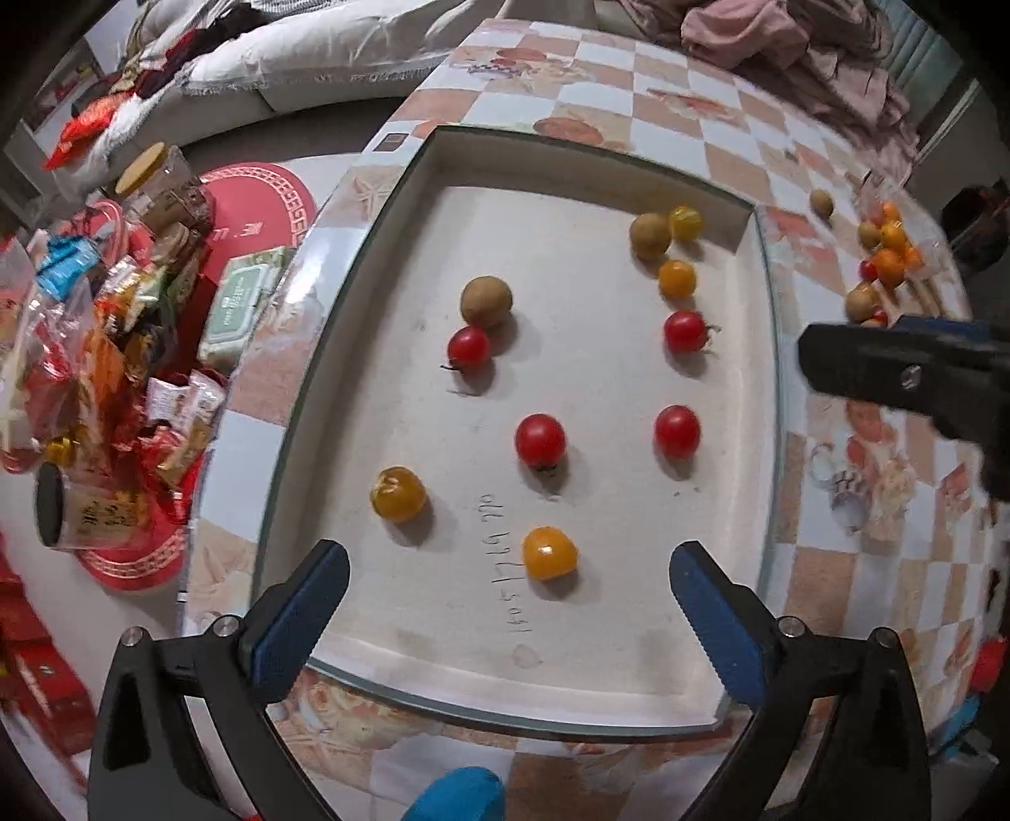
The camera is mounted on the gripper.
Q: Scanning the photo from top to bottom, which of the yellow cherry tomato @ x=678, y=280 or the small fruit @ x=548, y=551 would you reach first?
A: the yellow cherry tomato
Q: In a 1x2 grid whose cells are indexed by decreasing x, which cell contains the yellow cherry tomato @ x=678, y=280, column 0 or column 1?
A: column 0
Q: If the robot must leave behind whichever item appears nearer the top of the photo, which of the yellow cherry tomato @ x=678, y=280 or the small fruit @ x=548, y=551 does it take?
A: the small fruit
